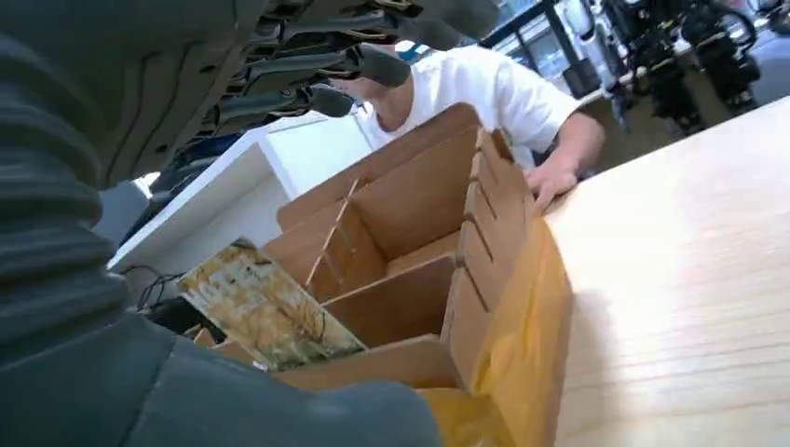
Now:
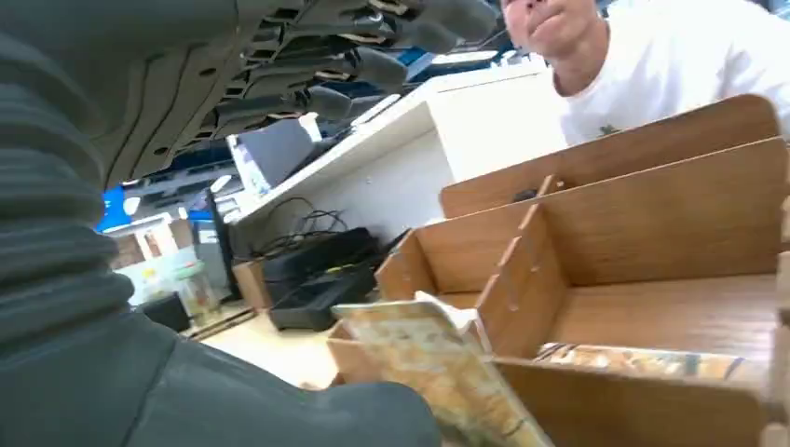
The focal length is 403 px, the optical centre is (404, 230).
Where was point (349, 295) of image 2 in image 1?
hidden
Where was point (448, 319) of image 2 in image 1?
[253, 248]
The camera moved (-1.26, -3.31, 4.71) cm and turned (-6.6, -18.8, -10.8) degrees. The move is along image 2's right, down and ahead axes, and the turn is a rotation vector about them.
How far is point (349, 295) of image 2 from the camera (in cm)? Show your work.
In image 1: hidden, so can't triangulate
Estimated depth ≈ 62.2 cm
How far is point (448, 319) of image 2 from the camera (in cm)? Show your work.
In image 1: (253, 248)
Lens distortion: small
With the camera's turn undone = (253, 248) rotated by (6.6, 18.8, 10.8) degrees = (394, 187)
Disparity in y = 187 - 319 = -132 px
Pixels from centre = 187 - 230 = -43 px
Depth = (focal length × move down - pixels from centre × move ahead) / disparity = (403 × (-3.31) - (-43) × 4.71) / (-132) = (-1333.93 - (-202.53)) / (-132) = -1131.4 / (-132) = 8.6 cm
